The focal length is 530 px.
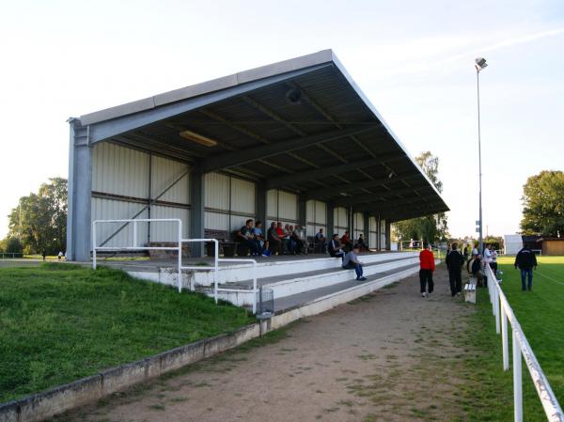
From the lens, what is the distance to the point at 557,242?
76.5 metres

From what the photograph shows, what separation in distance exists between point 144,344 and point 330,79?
8.16 m

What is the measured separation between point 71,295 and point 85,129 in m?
5.88

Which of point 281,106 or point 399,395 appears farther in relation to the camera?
point 281,106

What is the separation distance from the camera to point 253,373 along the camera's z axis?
648cm

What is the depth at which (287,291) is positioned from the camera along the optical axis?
1256 centimetres

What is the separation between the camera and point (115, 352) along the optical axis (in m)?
6.04

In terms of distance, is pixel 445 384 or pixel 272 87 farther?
pixel 272 87

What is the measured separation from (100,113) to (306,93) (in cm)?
505

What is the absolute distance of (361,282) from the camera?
17.3m

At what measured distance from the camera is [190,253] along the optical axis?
1788 centimetres

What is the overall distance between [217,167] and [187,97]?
6.08 metres

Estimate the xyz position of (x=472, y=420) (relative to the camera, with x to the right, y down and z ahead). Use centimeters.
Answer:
(170, 187, 471)

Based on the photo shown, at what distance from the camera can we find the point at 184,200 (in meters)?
18.0

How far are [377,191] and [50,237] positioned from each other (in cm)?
4452

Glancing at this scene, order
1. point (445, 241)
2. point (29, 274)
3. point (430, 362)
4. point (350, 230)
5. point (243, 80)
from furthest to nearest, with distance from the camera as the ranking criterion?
point (445, 241) → point (350, 230) → point (243, 80) → point (29, 274) → point (430, 362)

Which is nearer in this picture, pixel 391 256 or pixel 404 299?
pixel 404 299

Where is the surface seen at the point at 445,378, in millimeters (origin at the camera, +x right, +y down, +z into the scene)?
(1938, 1988, 6289)

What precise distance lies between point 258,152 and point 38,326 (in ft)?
39.8

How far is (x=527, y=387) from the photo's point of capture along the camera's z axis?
231 inches

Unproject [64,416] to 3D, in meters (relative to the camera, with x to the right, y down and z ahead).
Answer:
(-1.93, 1.82, 4.69)

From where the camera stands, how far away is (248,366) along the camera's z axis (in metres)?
6.86

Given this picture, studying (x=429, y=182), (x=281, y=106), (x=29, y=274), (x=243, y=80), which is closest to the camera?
(x=29, y=274)
